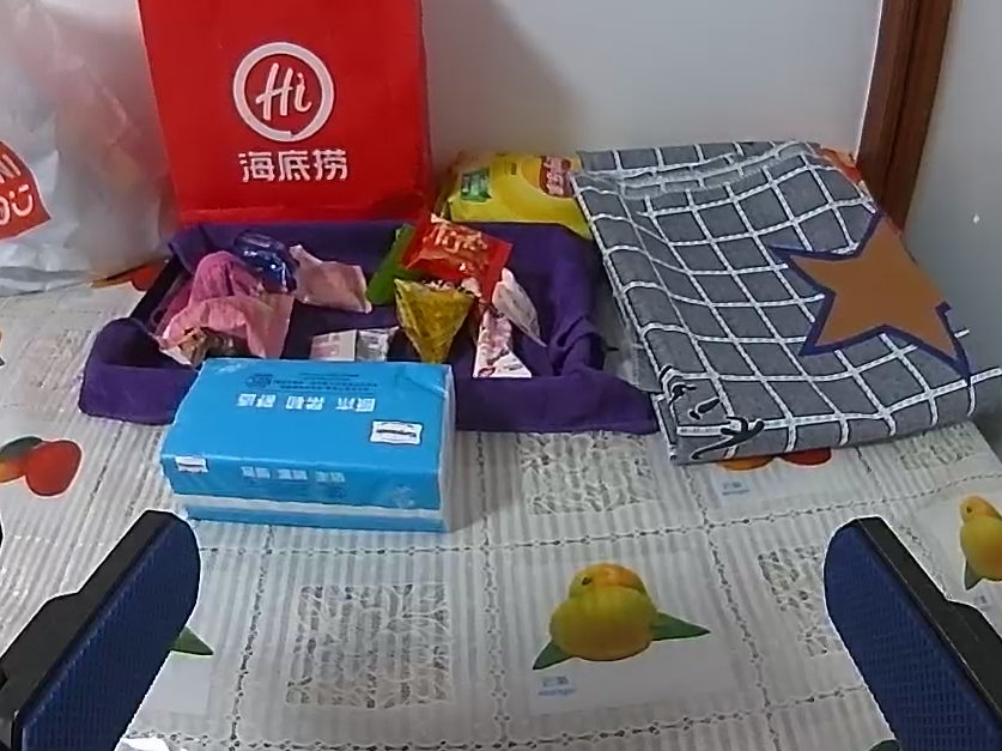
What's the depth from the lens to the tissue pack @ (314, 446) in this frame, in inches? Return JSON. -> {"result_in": 14.4}
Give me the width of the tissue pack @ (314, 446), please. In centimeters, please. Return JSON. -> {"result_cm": 9.5}
